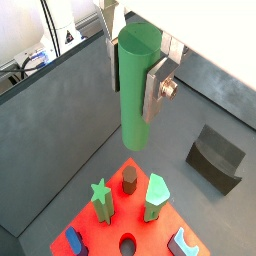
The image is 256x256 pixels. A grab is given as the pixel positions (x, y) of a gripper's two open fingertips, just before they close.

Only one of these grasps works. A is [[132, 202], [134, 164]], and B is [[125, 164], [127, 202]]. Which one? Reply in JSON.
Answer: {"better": "B", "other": "blocked"}

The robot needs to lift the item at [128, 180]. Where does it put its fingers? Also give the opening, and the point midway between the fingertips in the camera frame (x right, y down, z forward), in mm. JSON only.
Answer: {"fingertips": [[119, 187], [138, 174]], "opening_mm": 48, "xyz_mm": [10, 89, 359]}

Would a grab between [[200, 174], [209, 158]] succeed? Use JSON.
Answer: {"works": true}

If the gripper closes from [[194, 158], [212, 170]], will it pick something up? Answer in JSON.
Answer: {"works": false, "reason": "too_narrow"}

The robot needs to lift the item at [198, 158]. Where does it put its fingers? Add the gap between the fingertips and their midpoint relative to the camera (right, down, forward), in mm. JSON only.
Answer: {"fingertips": [[207, 182], [215, 162]], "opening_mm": 55, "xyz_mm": [229, 86, 410]}

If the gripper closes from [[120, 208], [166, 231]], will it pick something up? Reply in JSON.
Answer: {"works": false, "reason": "slips"}

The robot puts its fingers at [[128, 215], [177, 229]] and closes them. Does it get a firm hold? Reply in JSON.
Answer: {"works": false, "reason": "slips"}

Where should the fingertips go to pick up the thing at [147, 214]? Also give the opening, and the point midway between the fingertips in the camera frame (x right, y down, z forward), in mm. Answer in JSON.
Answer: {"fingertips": [[141, 189], [171, 208]], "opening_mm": 60, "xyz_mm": [57, 97, 289]}

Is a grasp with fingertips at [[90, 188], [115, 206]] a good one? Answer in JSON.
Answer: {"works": true}

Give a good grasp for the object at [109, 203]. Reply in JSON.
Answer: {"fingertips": [[87, 208], [116, 192]]}

